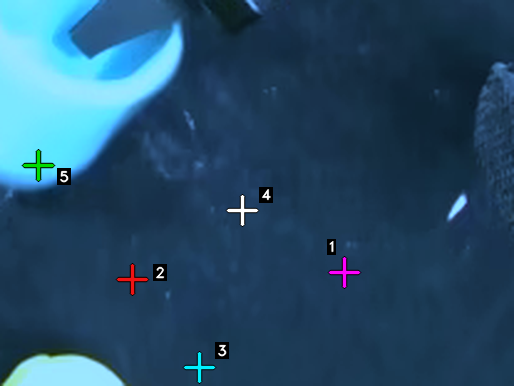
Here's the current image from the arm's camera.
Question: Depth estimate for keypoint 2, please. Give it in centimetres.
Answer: 35.0

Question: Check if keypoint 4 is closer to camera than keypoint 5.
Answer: Nope

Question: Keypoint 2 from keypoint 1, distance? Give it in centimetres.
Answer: 10.5

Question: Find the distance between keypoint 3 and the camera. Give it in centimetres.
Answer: 34.4

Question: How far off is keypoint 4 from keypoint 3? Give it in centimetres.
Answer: 8.2

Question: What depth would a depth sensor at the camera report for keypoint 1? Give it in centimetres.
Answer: 39.7

